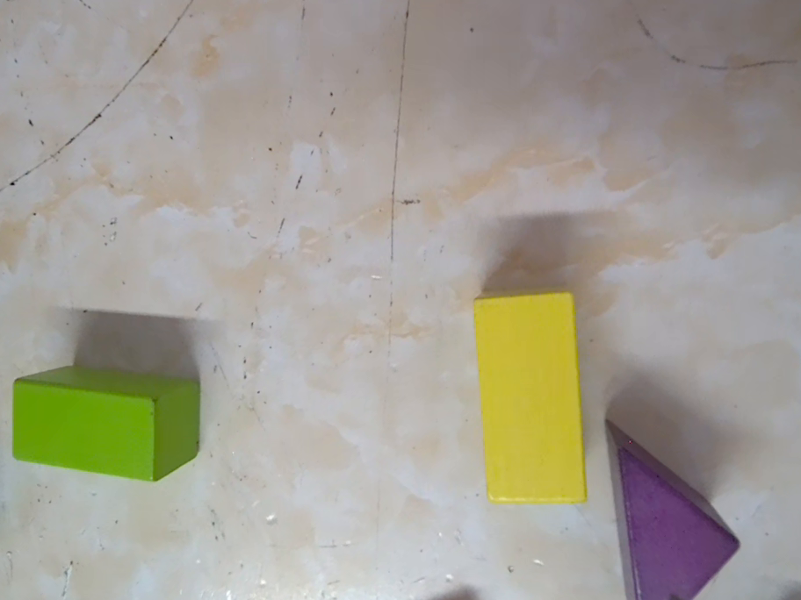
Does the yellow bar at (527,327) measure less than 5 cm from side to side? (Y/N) Y
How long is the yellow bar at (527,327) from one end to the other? It comes to about 5.9 cm.
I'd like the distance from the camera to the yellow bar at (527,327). 17.6 cm.
